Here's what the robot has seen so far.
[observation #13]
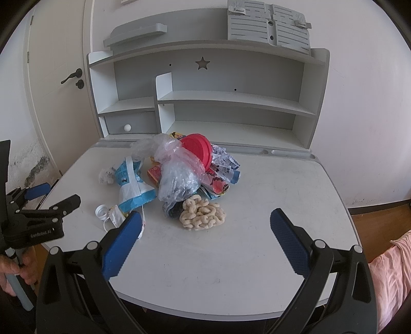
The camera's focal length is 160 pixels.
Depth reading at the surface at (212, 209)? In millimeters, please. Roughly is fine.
248 millimeters

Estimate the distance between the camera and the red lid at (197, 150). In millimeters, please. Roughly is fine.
294 millimeters

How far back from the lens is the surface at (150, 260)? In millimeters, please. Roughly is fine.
202 millimeters

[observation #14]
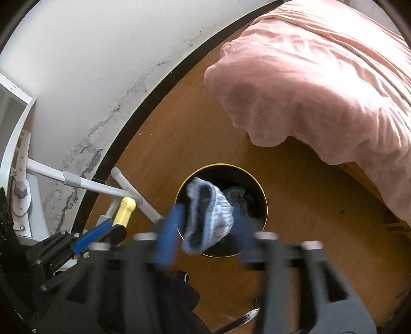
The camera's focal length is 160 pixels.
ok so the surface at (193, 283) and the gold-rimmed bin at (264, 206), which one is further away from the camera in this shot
the surface at (193, 283)

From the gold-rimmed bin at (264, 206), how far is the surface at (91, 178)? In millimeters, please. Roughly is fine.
914 millimeters

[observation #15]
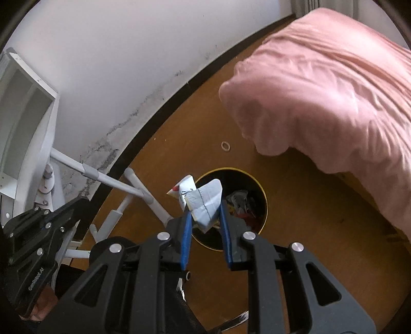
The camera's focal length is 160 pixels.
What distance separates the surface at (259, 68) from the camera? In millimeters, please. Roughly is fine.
328 millimeters

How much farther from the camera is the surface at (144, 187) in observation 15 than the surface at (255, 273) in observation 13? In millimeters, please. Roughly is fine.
616 millimeters

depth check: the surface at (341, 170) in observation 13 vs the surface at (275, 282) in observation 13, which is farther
the surface at (341, 170) in observation 13

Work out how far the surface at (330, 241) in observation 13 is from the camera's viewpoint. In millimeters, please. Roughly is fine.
206 millimeters

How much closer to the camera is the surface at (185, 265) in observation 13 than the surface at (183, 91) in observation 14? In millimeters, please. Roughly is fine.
665 millimeters

